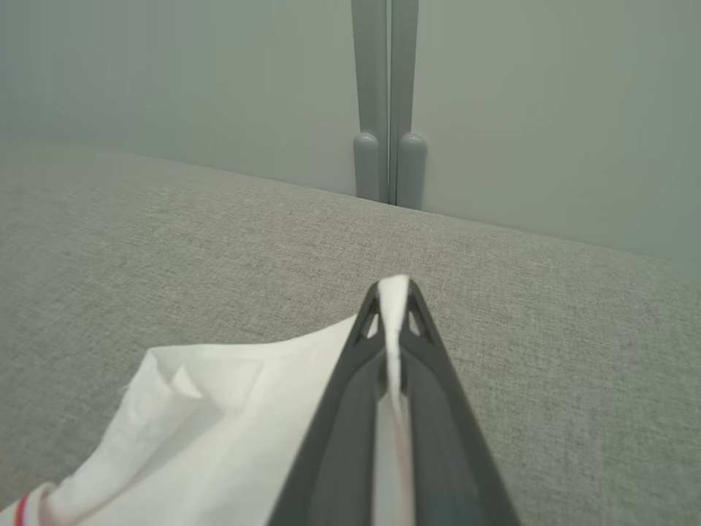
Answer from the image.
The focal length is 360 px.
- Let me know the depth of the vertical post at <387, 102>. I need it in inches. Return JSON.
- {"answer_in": 18.4}
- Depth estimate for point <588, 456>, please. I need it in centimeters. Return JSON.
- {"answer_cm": 12.9}
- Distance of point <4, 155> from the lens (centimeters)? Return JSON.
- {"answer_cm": 31.7}
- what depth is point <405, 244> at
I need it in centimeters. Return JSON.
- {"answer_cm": 22.0}
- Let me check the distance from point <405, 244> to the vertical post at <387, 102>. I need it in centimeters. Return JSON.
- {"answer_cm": 31.8}
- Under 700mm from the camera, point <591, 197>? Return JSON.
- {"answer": true}
